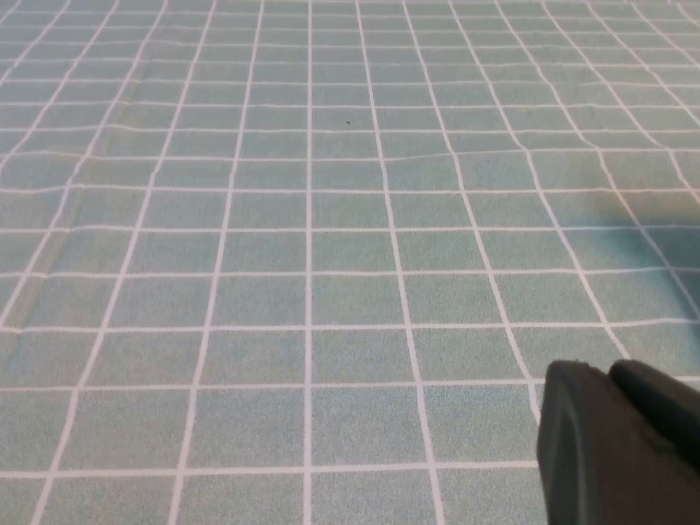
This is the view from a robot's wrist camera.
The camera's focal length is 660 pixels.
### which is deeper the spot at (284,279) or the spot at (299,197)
My answer is the spot at (299,197).

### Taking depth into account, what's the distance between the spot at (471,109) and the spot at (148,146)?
Roughly 9.4 in.

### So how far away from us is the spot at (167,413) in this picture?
Looks like 10.9 in.

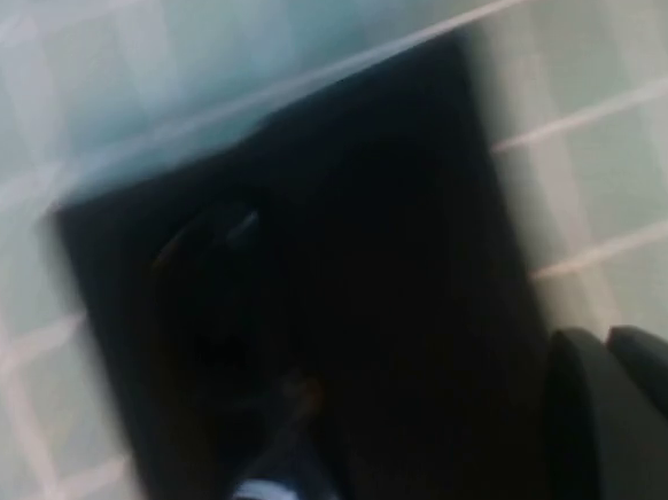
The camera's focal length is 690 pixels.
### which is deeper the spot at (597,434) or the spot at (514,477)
My answer is the spot at (514,477).

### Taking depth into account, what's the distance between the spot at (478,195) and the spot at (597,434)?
Roughly 8.0 in.

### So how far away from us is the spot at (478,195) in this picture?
Looks like 10.5 in.

